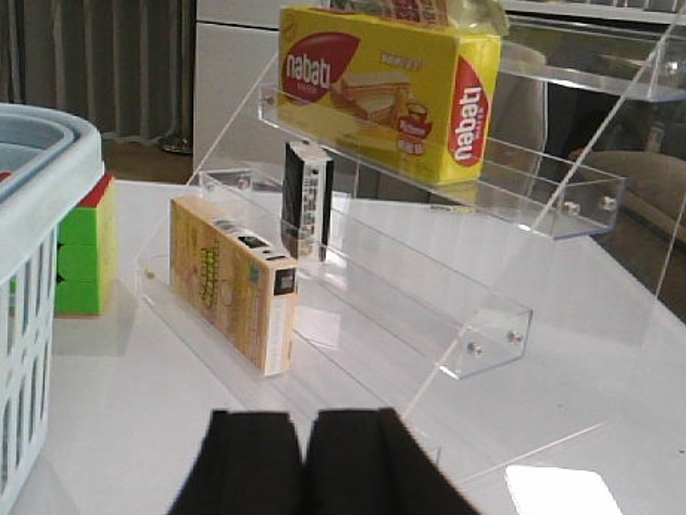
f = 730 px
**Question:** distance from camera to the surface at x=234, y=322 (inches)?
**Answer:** 20.4 in

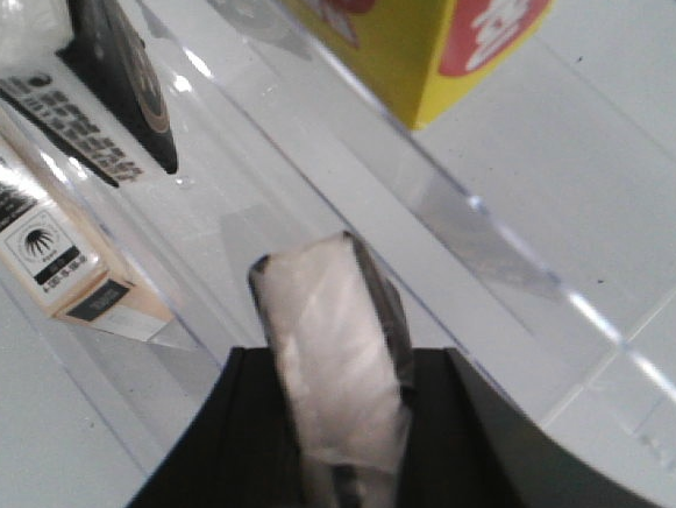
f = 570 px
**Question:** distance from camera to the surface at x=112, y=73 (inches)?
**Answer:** 5.5 in

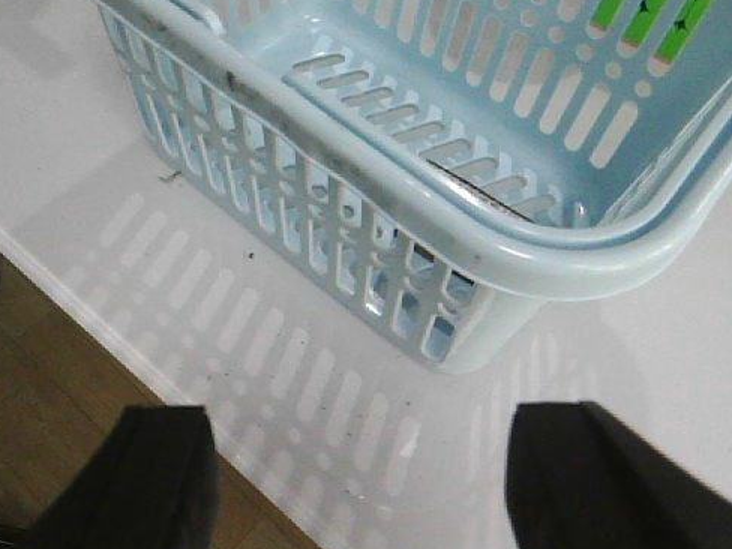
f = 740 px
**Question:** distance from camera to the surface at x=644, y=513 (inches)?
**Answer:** 3.4 in

